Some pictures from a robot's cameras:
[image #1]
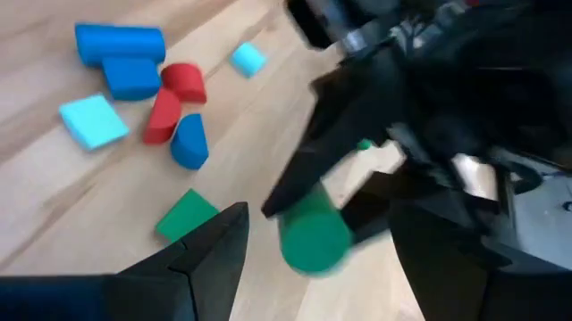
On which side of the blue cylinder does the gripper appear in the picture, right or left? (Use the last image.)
right
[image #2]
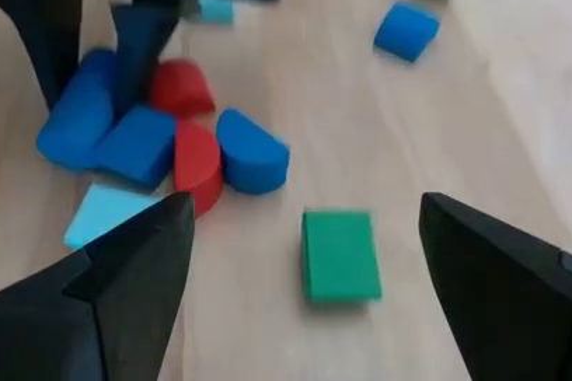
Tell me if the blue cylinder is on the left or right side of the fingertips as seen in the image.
right
